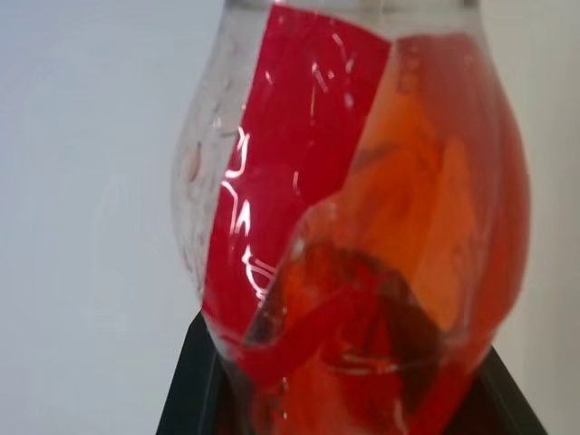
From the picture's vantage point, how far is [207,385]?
61 mm

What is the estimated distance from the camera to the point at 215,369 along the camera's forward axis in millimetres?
61

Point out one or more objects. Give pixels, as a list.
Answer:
- bottle (352, 227)
